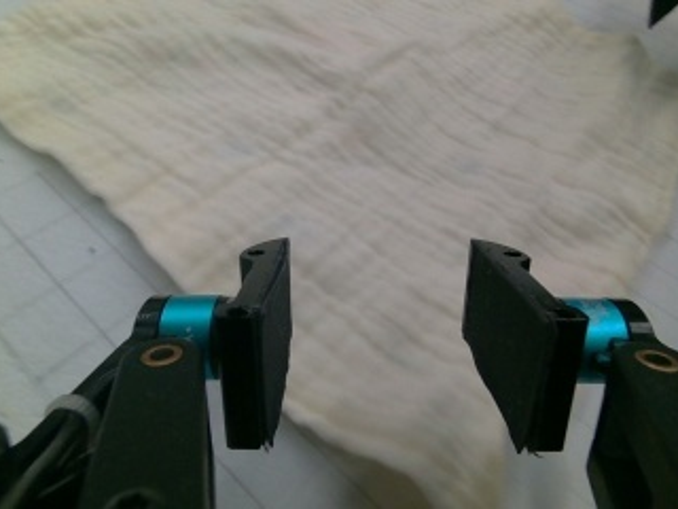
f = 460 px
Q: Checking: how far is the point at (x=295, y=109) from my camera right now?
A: 21.0 cm, roughly.
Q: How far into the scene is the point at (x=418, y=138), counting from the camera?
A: Close to 20.7 cm.
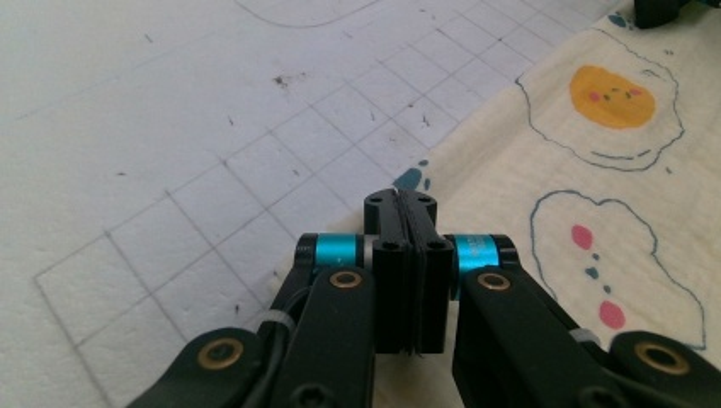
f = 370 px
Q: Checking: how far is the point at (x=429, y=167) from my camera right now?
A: 12.9 cm, roughly.
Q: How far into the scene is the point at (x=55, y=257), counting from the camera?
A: Close to 10.3 cm.
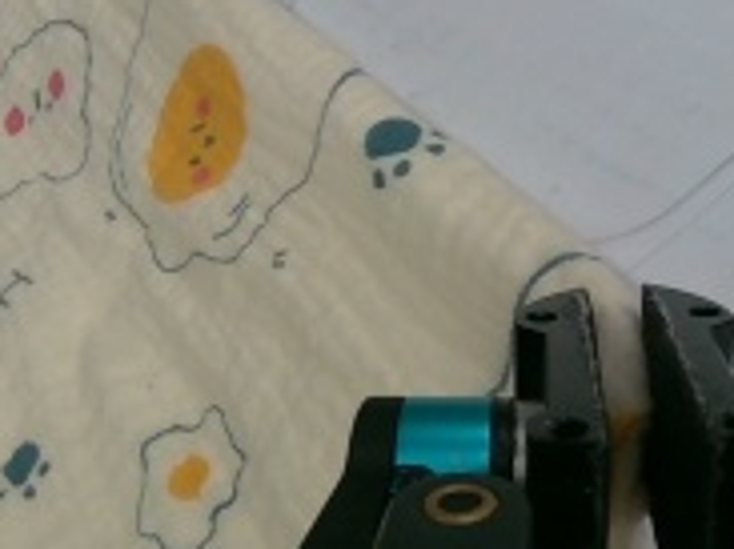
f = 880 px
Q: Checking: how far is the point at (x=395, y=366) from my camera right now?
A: 17.9 cm, roughly.
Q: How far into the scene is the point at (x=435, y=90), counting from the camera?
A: Close to 21.8 cm.
